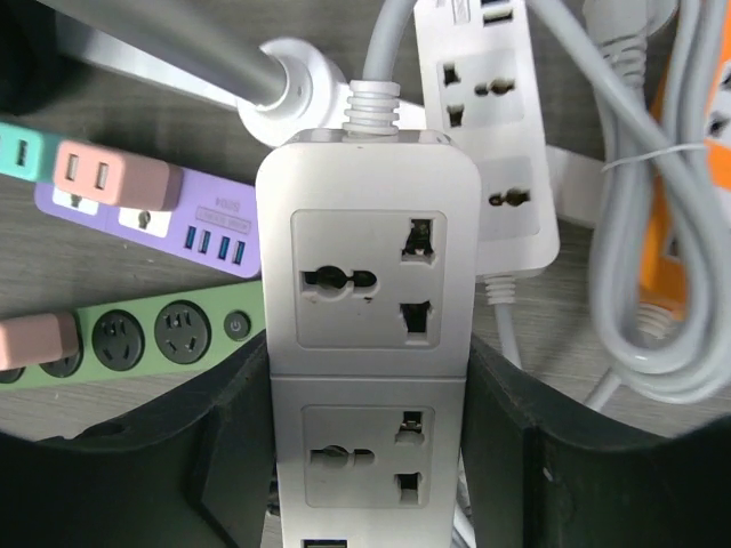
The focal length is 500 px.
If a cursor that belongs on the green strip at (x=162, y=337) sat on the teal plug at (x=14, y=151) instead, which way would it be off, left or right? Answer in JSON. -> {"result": "left"}
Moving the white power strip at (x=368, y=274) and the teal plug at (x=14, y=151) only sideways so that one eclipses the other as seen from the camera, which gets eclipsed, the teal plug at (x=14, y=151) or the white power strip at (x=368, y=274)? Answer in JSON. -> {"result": "the teal plug"}
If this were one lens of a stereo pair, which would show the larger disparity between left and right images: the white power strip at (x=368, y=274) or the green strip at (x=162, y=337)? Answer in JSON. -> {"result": "the white power strip"}
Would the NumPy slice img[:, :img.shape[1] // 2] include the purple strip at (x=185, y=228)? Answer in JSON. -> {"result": "yes"}
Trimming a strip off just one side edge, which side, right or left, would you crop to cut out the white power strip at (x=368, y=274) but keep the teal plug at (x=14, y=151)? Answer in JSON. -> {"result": "right"}
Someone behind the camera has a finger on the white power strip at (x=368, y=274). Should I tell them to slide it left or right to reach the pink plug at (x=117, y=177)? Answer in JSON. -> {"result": "left"}
